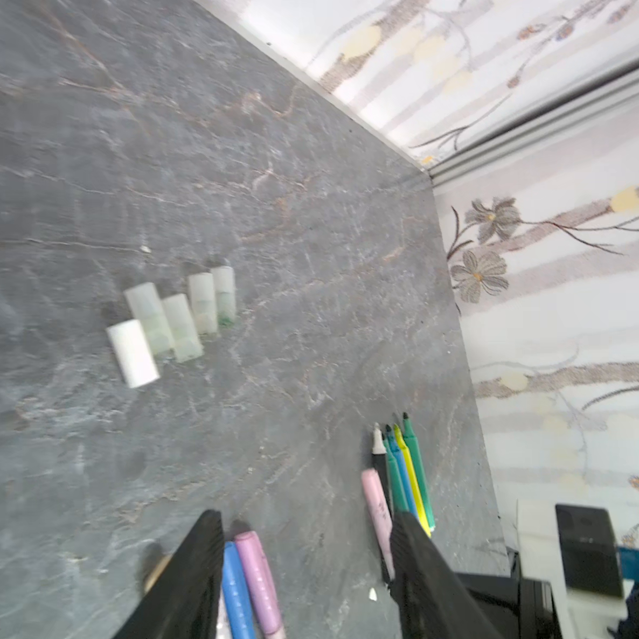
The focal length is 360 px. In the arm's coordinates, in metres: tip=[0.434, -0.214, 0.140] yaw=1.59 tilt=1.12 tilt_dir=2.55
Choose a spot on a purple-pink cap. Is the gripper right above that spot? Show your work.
Purple-pink cap: at (250, 548)
Where the gripper would land: (98, 502)
Error right in the picture: about 0.087 m
Error up in the picture: about -0.028 m
Picture right, in the arm's axes = (cos(yaw), sin(yaw)) = (cos(1.59), sin(1.59)) = (-0.019, 1.000)
Picture up, in the arm's axes = (-sin(yaw), cos(yaw)) = (-1.000, -0.019)
Move = error right * picture right + error up * picture up = 0.087 * (-0.019, 1.000) + (-0.028) * (-1.000, -0.019) = (0.026, 0.088) m
Goal = tip + move = (0.434, -0.214) + (0.026, 0.088) = (0.460, -0.126) m
Length of the move = sqrt(0.026^2 + 0.088^2) = 0.092 m
Lined up (within 0.02 m)? 0.092 >= 0.02, so no
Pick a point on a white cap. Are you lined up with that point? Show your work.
White cap: at (131, 348)
Where the gripper would land: (98, 502)
Error right in the picture: about -0.003 m
Error up in the picture: about 0.067 m
Picture right, in the arm's axes = (cos(yaw), sin(yaw)) = (cos(1.59), sin(1.59)) = (-0.019, 1.000)
Picture up, in the arm's axes = (-sin(yaw), cos(yaw)) = (-1.000, -0.019)
Move = error right * picture right + error up * picture up = -0.003 * (-0.019, 1.000) + 0.067 * (-1.000, -0.019) = (-0.067, -0.004) m
Goal = tip + move = (0.434, -0.214) + (-0.067, -0.004) = (0.367, -0.218) m
Length of the move = sqrt((-0.067)^2 + (-0.004)^2) = 0.067 m
Lined up (within 0.02 m)? 0.067 >= 0.02, so no
